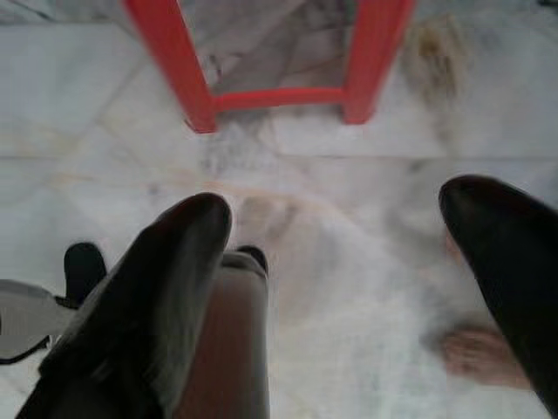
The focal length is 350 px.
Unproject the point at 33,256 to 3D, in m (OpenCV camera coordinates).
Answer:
(-0.462, 0.095, 0.656)

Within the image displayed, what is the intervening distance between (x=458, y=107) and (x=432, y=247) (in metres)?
0.262

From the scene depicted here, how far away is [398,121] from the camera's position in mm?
650

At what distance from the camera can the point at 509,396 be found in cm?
63.3

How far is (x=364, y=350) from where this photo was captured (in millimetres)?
638

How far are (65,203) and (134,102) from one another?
9.04 inches

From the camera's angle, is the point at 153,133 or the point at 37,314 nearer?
the point at 37,314

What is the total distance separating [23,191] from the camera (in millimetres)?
659

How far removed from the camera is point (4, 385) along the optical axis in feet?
2.128

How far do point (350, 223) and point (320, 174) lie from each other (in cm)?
10.5

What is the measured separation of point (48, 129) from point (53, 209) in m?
0.150

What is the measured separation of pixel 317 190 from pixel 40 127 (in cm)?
53.6

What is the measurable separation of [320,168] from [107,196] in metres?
0.401

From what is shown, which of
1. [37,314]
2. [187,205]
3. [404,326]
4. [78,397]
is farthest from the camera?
[404,326]

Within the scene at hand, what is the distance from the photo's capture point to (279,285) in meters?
0.647

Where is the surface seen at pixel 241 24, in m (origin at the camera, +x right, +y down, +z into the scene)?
(-0.074, -0.339, 0.658)

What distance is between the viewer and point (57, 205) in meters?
0.658

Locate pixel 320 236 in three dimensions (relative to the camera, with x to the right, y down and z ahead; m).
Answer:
(0.073, 0.058, 0.648)

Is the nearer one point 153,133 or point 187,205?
point 187,205

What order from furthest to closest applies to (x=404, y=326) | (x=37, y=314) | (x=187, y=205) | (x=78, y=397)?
(x=404, y=326) > (x=37, y=314) > (x=187, y=205) > (x=78, y=397)

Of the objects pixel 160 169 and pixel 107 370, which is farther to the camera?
pixel 160 169

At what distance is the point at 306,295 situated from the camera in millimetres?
644

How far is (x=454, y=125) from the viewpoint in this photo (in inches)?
25.61
